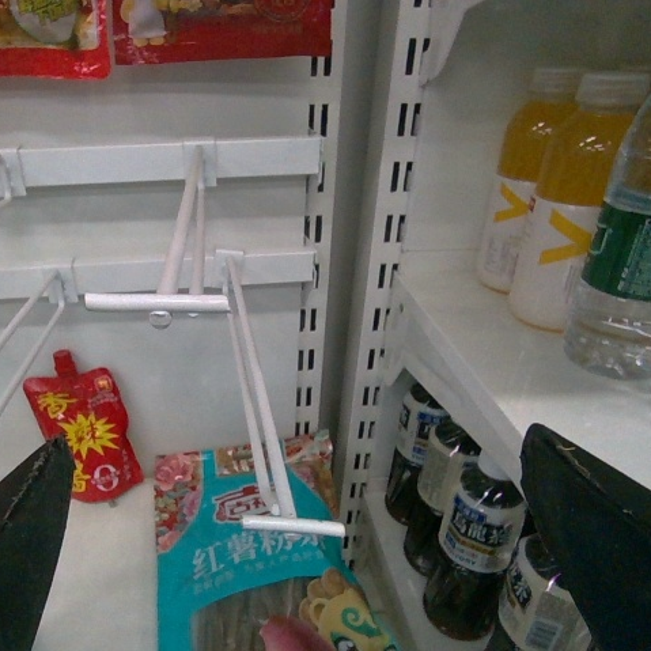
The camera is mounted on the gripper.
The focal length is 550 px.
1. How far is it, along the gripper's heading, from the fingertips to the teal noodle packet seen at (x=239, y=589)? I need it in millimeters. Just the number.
214
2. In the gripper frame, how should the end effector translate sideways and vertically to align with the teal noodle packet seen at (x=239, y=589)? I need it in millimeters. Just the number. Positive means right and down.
[-14, 343]
